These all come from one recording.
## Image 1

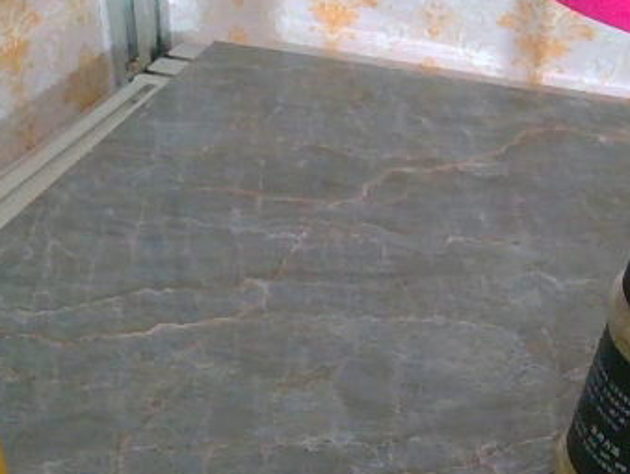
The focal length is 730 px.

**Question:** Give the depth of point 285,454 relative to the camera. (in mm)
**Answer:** Somewhere near 238 mm.

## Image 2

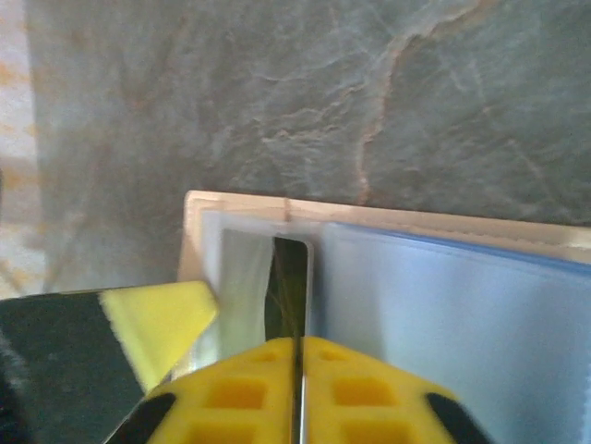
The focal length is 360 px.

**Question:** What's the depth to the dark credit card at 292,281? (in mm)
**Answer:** Maybe 110 mm.

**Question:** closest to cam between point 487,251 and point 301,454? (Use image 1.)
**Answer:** Should be point 301,454.

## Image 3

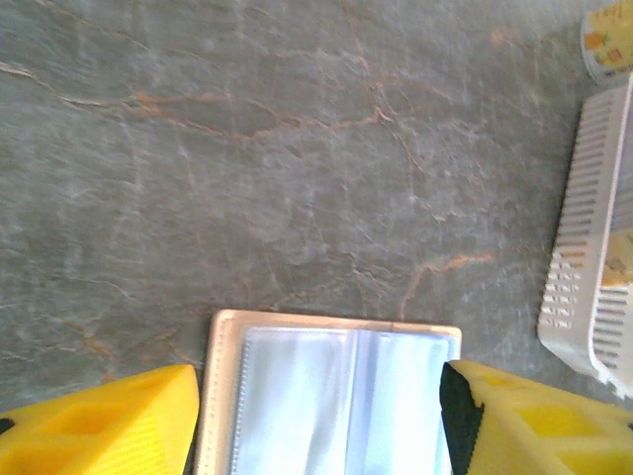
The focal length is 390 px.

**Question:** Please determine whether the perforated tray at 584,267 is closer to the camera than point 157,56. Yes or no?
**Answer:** No.

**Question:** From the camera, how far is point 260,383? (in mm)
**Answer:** It's about 160 mm away.

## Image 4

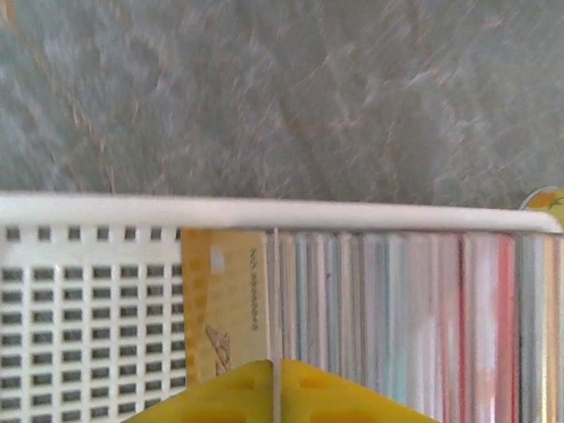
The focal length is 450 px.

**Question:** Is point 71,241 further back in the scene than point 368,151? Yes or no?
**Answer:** No.

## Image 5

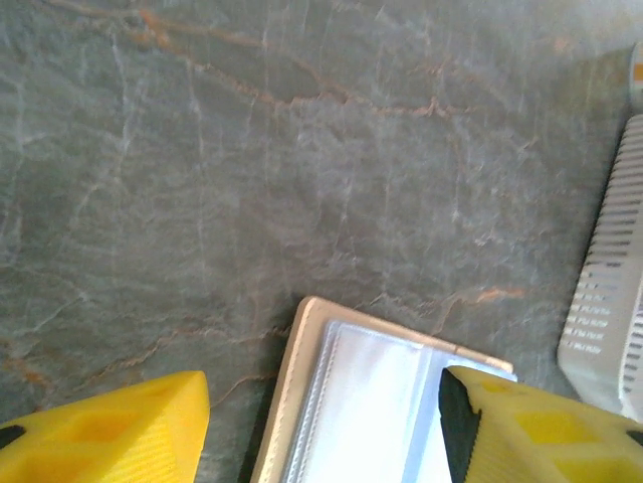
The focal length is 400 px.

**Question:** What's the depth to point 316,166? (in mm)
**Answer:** Somewhere near 140 mm.

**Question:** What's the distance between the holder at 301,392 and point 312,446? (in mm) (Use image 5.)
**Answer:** Around 18 mm, point to point.

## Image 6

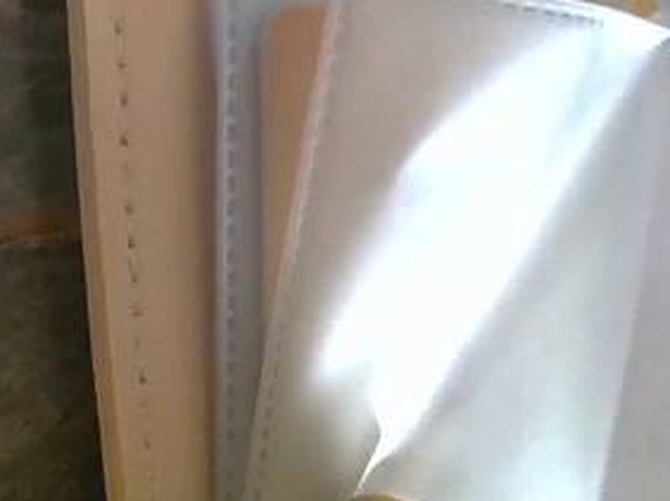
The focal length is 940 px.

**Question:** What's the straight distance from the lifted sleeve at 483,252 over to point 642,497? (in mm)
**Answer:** My estimate is 41 mm.

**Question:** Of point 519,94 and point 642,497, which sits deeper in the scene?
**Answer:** Point 642,497, I'd say.

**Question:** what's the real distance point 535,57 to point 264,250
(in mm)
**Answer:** They're about 34 mm apart.

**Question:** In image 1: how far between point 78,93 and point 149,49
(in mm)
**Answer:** Close to 64 mm.

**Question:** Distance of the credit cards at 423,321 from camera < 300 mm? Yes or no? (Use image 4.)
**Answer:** Yes.

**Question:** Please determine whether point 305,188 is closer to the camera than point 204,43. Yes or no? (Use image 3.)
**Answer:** No.

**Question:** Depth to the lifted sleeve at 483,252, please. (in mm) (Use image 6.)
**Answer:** The depth is 97 mm.

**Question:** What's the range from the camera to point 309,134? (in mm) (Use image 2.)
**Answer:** 108 mm.

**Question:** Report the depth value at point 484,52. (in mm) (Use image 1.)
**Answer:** Maybe 484 mm.

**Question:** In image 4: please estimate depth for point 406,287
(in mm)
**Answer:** Around 154 mm.

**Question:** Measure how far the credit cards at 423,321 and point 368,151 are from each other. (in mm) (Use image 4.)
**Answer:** approx 89 mm

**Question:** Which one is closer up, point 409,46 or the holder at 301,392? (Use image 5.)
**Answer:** The holder at 301,392 is closest.

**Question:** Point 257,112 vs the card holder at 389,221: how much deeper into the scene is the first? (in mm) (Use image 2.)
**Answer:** 35 mm more distance.

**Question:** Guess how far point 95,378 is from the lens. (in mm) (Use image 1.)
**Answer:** The camera is 261 mm from point 95,378.

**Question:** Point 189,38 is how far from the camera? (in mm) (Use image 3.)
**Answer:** That's 159 mm.

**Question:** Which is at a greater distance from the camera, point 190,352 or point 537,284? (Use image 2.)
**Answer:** Point 190,352 is the more distant one.

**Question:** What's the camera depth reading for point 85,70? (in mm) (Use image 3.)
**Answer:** Depth: 137 mm.

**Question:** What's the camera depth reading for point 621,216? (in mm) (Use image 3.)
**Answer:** Roughly 291 mm.

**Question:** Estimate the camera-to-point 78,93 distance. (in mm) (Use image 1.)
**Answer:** Depth: 512 mm.

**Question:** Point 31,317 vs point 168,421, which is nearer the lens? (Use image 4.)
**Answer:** Point 168,421.

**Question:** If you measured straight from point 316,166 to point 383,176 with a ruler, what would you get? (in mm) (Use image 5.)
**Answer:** That's roughly 34 mm.

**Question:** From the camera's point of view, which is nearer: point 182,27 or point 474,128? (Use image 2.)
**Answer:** Point 474,128 is nearer.

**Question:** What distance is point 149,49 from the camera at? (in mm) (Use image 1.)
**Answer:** 539 mm from the camera.

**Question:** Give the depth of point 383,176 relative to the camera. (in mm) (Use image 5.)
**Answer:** Roughly 161 mm from the viewpoint.

